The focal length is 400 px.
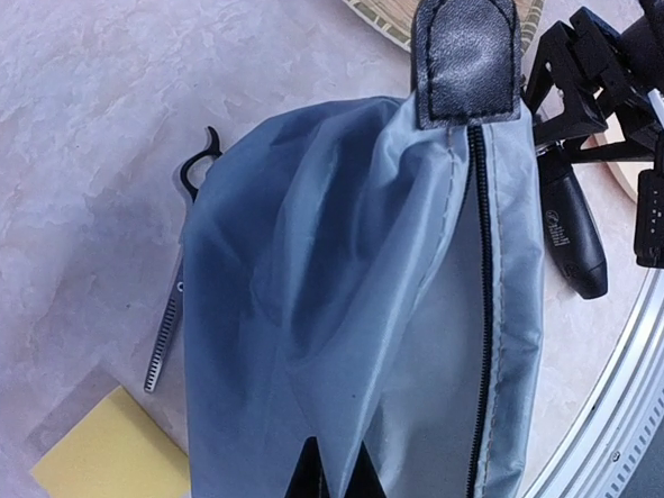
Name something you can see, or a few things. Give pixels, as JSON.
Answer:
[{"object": "grey-blue zip pouch", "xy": [362, 279]}]

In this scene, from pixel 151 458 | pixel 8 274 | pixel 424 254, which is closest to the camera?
pixel 424 254

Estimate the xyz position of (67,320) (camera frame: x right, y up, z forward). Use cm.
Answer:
(-16.5, -4.4, 20.7)

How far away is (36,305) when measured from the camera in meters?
0.204

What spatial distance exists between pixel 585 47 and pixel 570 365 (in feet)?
0.764

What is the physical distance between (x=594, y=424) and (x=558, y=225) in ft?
0.599

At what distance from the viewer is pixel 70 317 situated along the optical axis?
0.682 feet

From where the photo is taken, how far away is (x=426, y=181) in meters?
0.086

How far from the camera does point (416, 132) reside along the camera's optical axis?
0.296 ft

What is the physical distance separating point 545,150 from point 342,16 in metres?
0.177

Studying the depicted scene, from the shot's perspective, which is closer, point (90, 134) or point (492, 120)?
point (492, 120)

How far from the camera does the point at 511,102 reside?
3.43 inches

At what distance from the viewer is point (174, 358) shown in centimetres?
21.8

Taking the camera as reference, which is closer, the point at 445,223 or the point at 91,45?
the point at 445,223

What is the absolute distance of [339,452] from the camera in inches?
2.86

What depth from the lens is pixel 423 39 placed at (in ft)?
0.254

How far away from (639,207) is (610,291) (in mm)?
152

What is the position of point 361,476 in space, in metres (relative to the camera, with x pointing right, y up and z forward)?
(0.006, -0.046, 0.071)
